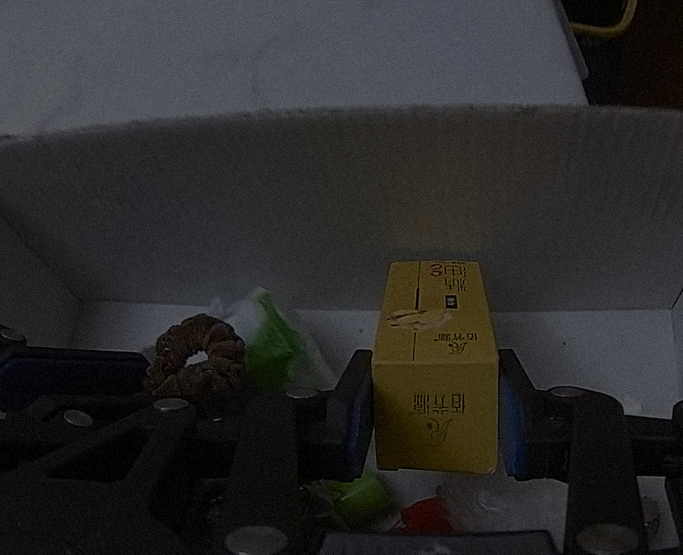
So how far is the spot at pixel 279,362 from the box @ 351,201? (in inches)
2.2 inches
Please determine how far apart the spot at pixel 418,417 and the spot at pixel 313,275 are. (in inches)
4.4 inches
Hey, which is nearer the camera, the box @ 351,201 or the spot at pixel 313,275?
the box @ 351,201
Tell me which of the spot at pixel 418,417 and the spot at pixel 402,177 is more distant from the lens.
the spot at pixel 402,177
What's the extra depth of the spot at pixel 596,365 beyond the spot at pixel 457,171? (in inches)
1.8 inches
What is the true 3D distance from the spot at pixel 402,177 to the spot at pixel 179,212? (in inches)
3.2 inches
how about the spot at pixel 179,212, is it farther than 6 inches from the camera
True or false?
true
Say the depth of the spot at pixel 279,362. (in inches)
7.6 inches
